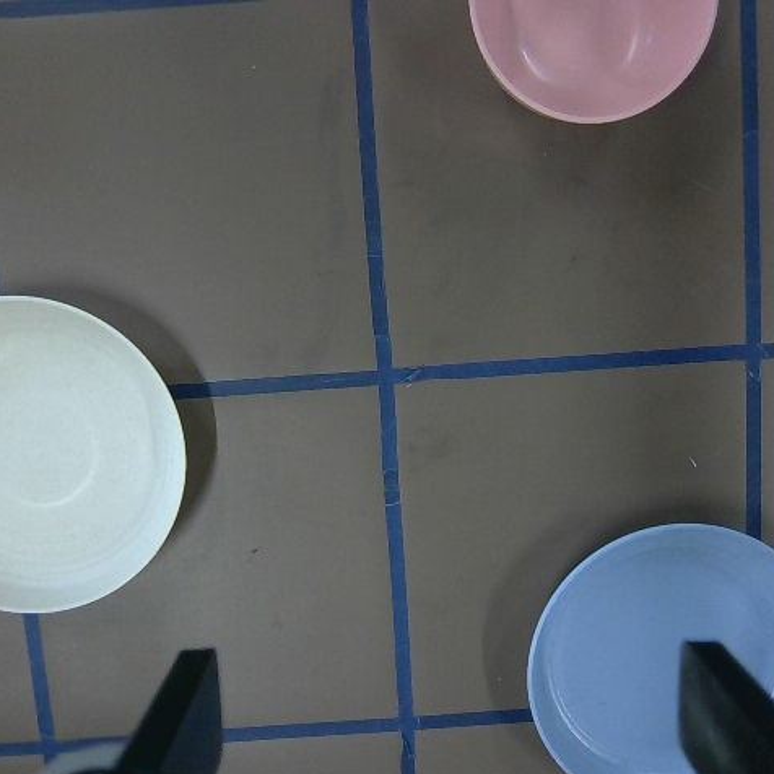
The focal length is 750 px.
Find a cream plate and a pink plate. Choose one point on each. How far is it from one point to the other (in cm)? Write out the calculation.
Cream plate: pixel (25, 454), depth ≈ 48.6 cm
Pink plate: pixel (582, 60), depth ≈ 45.8 cm
Gap across the image ≈ 42.9 cm
Depth gap = 48.6 − 45.8 = 2.8 cm
Total distance = √(gap across the image² + depth gap²) = √(42.9² + 2.8²) = 43.0 cm
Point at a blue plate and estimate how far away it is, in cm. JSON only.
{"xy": [665, 586], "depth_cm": 50.3}
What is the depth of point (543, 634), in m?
0.499
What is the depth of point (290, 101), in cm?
46.5
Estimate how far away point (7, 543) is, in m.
0.492
